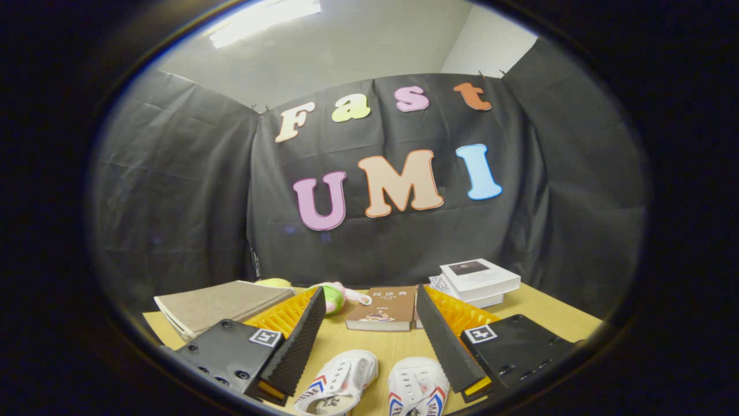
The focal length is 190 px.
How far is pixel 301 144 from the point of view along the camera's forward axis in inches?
40.74

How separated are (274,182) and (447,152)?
1.001 metres

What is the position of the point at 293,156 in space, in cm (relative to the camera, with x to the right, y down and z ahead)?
(-49.6, -41.5, 103.5)

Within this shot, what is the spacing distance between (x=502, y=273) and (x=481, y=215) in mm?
463

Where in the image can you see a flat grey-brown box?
[222, 306]

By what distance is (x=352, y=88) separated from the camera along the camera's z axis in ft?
3.332

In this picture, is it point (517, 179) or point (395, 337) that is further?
point (517, 179)

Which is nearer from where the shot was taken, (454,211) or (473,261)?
(473,261)

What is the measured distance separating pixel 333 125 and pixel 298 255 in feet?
2.941

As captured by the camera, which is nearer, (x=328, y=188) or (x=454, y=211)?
(x=454, y=211)

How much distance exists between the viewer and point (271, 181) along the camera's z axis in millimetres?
1019

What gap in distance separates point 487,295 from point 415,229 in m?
0.551

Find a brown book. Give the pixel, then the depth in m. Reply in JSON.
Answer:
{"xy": [384, 309], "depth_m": 0.475}

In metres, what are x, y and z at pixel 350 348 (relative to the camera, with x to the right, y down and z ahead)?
(-0.053, 0.350, 0.328)

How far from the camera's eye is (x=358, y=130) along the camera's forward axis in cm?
97.7

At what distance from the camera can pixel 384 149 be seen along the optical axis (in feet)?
3.095

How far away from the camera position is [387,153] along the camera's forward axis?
3.082 ft

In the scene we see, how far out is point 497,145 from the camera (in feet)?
2.668

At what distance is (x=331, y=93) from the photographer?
1.042 meters
